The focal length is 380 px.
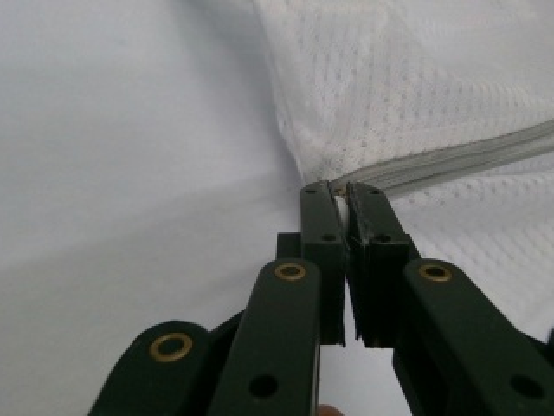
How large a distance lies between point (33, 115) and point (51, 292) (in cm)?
6.6

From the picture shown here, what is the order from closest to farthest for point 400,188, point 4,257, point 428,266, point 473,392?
point 473,392 → point 428,266 → point 4,257 → point 400,188

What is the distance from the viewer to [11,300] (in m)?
0.117

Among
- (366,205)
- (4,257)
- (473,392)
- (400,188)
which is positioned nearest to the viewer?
(473,392)

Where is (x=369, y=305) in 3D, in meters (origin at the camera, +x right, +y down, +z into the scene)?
(0.020, 0.022, 0.082)

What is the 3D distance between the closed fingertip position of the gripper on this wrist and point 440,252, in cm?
9.7

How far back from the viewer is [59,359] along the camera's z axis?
0.115 m

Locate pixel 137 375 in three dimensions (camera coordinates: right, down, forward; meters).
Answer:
(-0.019, 0.023, 0.053)

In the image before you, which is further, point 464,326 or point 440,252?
point 440,252

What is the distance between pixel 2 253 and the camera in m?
0.122

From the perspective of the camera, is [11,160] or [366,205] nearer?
[366,205]

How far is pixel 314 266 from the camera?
0.243 feet

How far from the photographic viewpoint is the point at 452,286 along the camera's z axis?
0.066 m

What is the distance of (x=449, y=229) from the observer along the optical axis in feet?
0.610

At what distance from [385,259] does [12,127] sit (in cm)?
13.6

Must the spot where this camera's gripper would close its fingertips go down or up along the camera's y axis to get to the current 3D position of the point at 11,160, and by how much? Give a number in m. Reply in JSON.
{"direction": "up", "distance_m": 0.024}

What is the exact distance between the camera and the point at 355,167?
16.9 cm

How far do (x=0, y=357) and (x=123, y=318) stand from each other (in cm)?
3.2

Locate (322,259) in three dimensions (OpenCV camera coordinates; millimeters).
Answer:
(10, 11, 80)

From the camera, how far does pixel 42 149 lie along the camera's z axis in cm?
13.9

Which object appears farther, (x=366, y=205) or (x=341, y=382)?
(x=341, y=382)

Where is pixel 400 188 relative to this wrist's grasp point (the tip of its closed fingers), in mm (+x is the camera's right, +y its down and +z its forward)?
(43, -17, 65)

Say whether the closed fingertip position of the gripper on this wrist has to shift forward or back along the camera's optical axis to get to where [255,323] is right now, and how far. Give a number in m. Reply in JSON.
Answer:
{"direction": "back", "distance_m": 0.053}

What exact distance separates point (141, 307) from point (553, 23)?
0.449 meters

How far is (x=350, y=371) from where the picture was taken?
13.7 cm

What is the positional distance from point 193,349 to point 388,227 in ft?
0.162

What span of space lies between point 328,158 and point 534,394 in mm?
128
